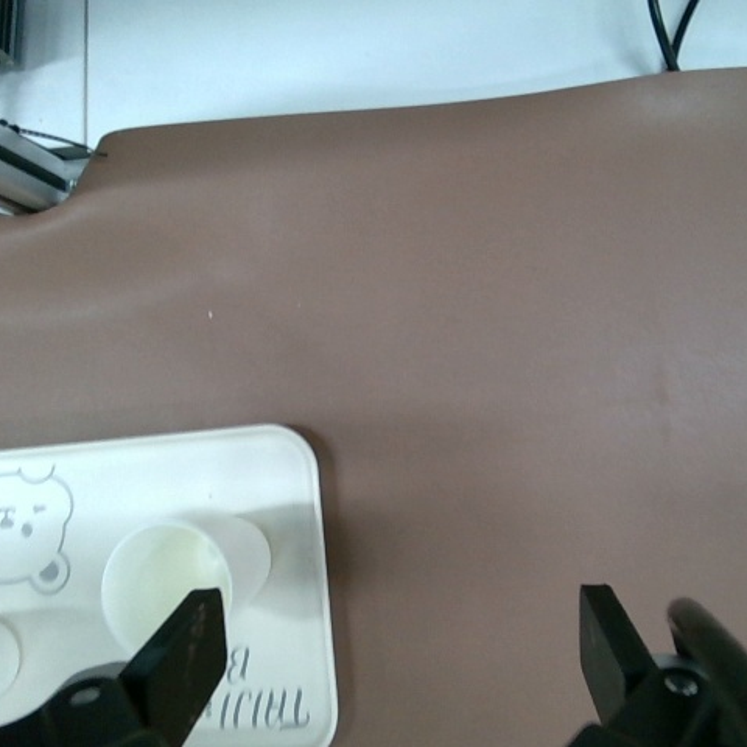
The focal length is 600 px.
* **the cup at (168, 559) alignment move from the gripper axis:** left by 6.3 inches, down by 3.2 inches
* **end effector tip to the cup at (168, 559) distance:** 10.8 inches
